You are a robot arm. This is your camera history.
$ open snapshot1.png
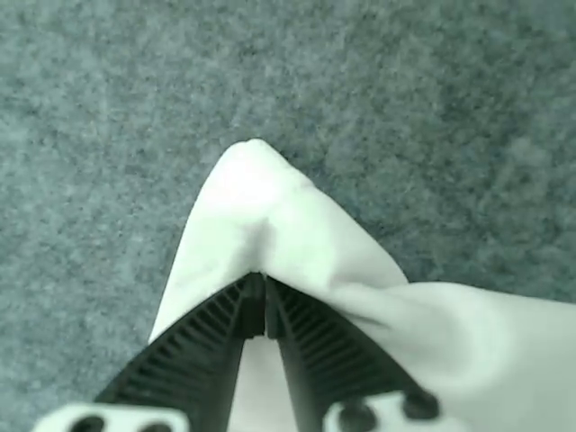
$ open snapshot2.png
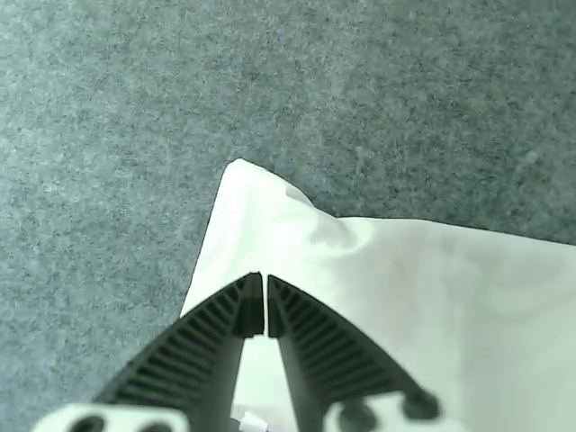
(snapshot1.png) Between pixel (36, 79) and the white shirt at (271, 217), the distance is 7.5 centimetres.
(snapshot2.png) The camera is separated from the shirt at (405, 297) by 23.0 centimetres.
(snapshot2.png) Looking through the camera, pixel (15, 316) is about 23.3 centimetres away.
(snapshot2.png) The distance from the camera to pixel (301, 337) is 9.9 centimetres.
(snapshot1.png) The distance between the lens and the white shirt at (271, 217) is 11.6 centimetres.
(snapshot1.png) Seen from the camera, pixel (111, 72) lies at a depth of 11.2 centimetres.
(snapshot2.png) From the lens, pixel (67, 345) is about 23.0 centimetres away.
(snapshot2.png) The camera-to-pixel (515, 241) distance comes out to 23.6 centimetres.
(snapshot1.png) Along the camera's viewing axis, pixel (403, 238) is 12.1 centimetres out.
